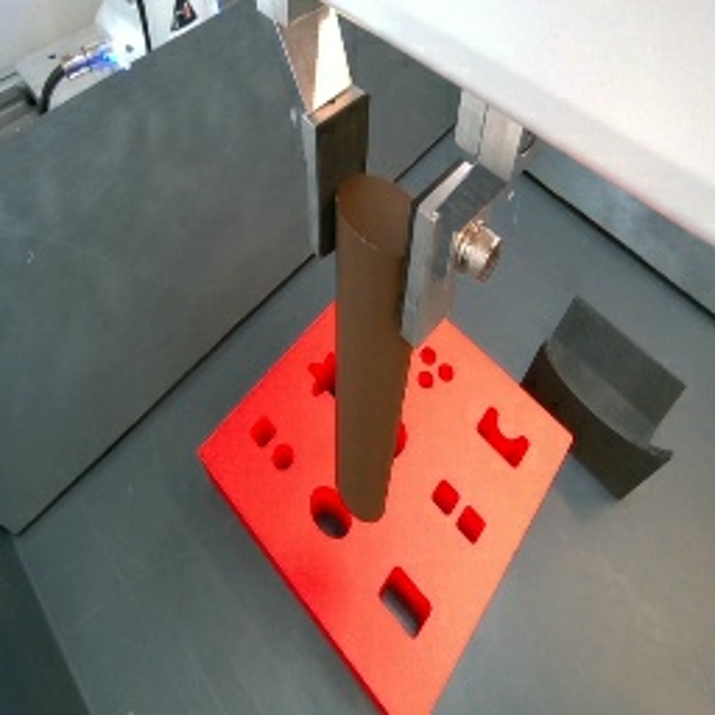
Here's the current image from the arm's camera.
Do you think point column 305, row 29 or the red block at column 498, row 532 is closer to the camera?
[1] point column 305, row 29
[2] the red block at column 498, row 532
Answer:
1
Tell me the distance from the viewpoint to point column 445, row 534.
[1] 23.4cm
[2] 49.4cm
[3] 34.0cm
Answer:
3
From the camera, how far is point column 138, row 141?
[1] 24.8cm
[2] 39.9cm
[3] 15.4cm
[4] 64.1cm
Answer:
2
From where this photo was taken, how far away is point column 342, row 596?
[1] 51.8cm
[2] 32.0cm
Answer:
2
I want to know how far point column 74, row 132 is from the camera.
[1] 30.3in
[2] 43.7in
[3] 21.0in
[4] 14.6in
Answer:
4
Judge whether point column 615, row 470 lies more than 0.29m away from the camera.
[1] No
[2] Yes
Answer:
2
